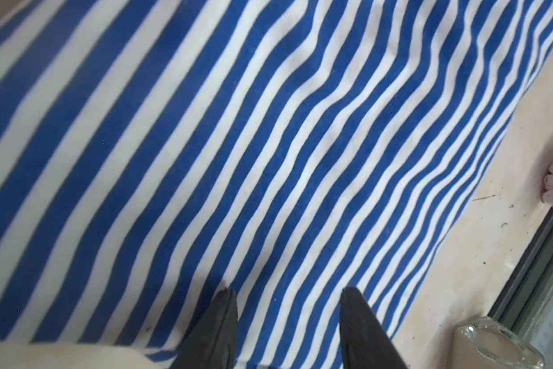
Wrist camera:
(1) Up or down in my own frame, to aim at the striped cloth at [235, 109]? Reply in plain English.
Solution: In my own camera frame, to point at the striped cloth at [235, 109] I have to go up.
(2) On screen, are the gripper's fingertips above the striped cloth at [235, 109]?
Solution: No.
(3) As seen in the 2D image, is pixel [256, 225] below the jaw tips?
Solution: No.
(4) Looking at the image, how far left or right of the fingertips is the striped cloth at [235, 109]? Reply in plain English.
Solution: Taken left-right from the claw, the striped cloth at [235, 109] is located 1.5 centimeters to the left.
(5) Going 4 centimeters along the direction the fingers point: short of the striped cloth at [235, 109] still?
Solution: No.
